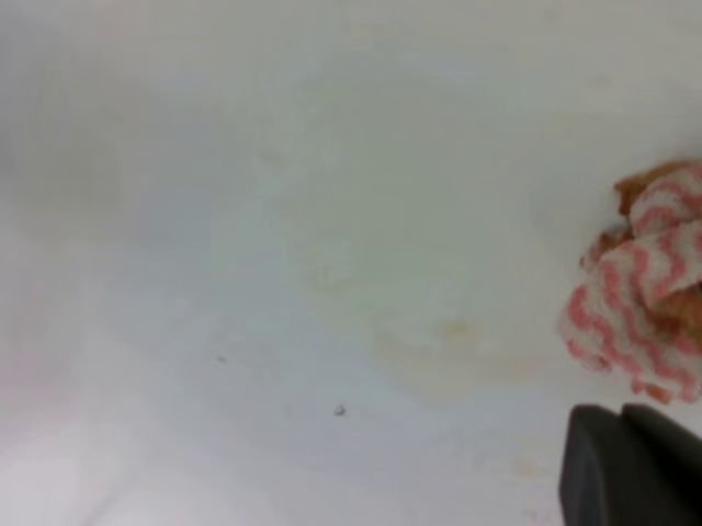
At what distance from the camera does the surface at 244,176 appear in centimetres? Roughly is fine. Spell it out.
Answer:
forty-one centimetres
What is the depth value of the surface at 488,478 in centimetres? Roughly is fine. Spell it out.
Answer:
thirty-seven centimetres
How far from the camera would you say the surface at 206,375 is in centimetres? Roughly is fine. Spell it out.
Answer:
forty-one centimetres
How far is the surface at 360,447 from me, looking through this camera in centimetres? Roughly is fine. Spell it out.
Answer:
thirty-nine centimetres
